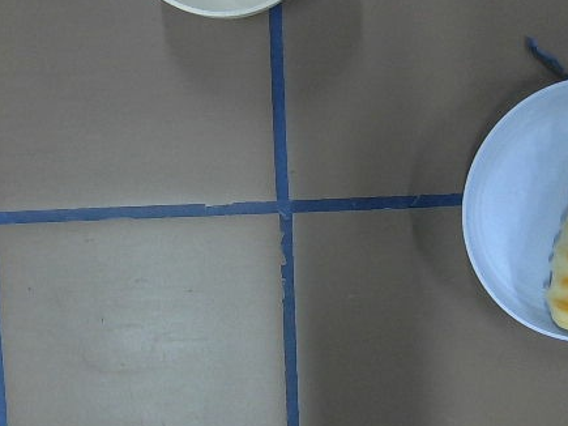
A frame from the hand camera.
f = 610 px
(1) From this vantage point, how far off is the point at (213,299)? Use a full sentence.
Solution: The range from the camera to the point at (213,299) is 48.6 cm.
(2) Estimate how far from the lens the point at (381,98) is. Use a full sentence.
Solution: From the viewpoint of this photo, the point at (381,98) is 48.0 cm away.
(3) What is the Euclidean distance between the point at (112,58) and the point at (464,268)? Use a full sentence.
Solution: distance from the point at (112,58) to the point at (464,268) is roughly 32.4 cm
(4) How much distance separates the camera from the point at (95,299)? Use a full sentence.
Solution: The point at (95,299) is at a depth of 48.5 cm.
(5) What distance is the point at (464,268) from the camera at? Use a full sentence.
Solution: The point at (464,268) sits 48.9 cm from the camera.
